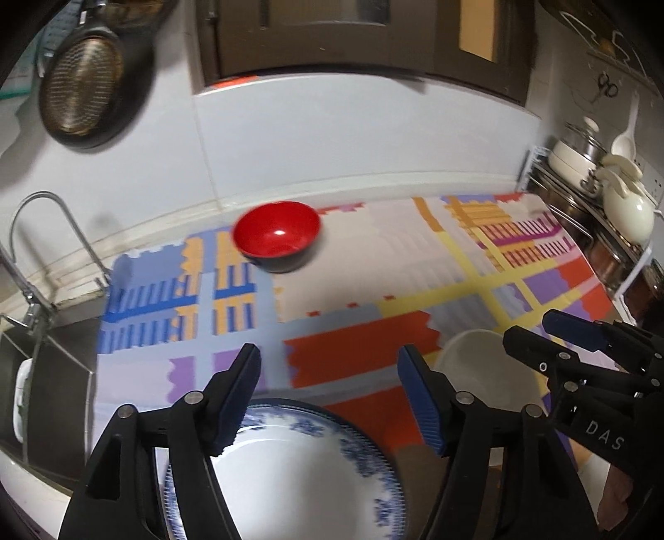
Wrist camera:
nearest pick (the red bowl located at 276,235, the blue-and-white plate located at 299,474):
the blue-and-white plate
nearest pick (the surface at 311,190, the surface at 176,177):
the surface at 176,177
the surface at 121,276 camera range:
32.4 centimeters
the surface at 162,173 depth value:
30.8 centimeters
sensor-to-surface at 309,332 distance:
28.6 centimeters
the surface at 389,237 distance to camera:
39.2 centimeters
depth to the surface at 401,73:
29.4 centimeters
